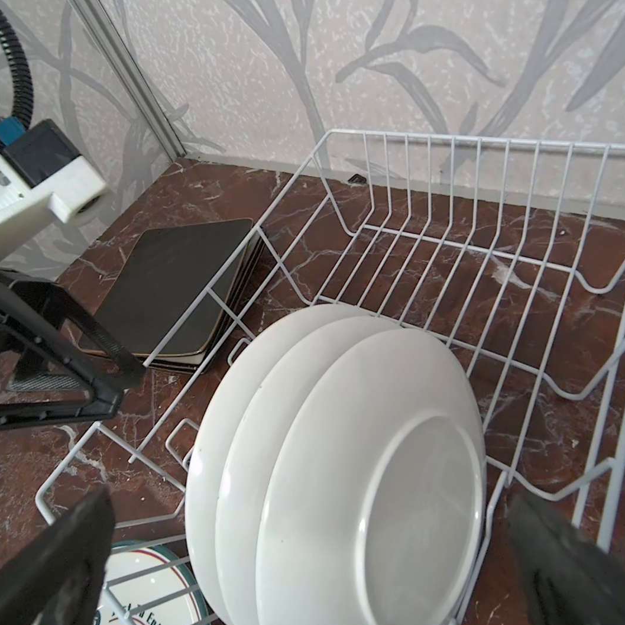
To reach the round plate at (376, 489), which is stationary, would the dish rack at (435, 230) move closer to the camera or farther from the camera?
=> Closer
Based on the image, should the gripper go right or left to steer clear of the smaller plate at (128, 563)?
=> Right
Hey, can you tell whether the dish rack at (435, 230) is left or right of the gripper in this picture?
=> Right
Which direction, right or left, would a robot push the smaller plate at (128, 563) to get it to the round plate at (376, 489)?
=> Right
